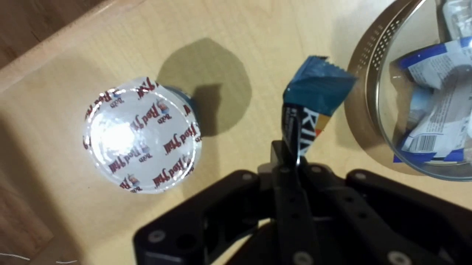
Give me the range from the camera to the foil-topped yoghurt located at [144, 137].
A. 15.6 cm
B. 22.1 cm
B
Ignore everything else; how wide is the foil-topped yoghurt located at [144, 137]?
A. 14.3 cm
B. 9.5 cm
B
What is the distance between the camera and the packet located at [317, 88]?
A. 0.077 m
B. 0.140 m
B
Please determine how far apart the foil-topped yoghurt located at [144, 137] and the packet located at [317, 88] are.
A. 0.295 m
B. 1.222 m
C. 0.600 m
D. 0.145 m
D
